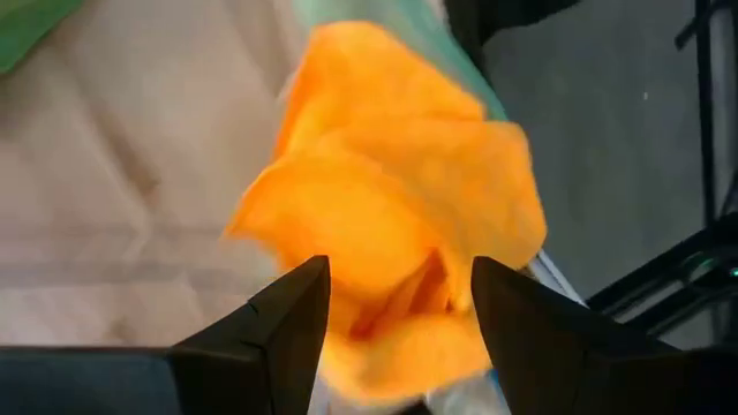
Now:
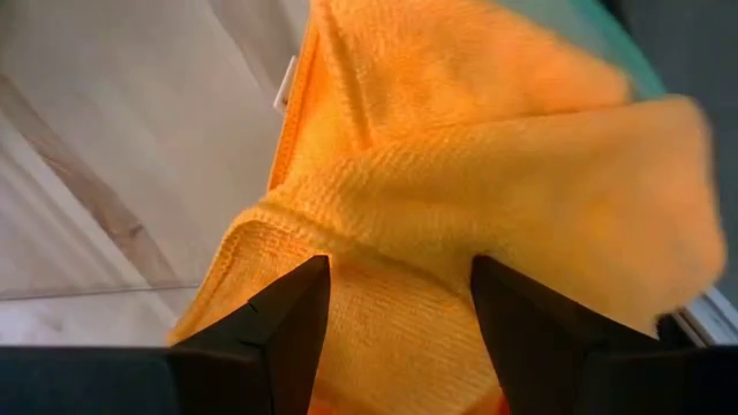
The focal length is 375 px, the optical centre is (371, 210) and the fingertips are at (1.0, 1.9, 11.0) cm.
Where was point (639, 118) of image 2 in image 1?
[490, 130]
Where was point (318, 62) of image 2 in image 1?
[311, 75]
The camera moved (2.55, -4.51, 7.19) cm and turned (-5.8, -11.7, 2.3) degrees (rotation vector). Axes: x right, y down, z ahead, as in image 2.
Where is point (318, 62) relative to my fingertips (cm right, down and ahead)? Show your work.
Same point in image 1: (311, 75)
Lens distortion: small
Without the rotation = (311, 75) rotated by (5.8, 11.7, -2.3) degrees = (381, 34)
Shift in x = 381 - 318 = 63 px
Pixels from centre = 381 - 371 = 10 px
Depth = (focal length * move right - pixels from centre * move ahead) / shift = (375 * 2.55 - 10 * 7.19) / 63 = (956.25 - 71.9) / 63 = 884.35 / 63 = 14.0 cm
Right of the camera = (x - centre x) * depth / focal length = (318 - 371) * 14.0 / 375 = -2.0 cm
Down from the camera = (y - centre y) * depth / focal length = (62 - 210) * 14.0 / 375 = -5.5 cm
From the fingertips = (right, down, depth) - fingertips = (-2.0, -5.5, 14.0) - (1.0, 1.9, 11.0) = (-3.0, -7.4, 3.0) cm
If I closed now, would that point be between the fingertips? no
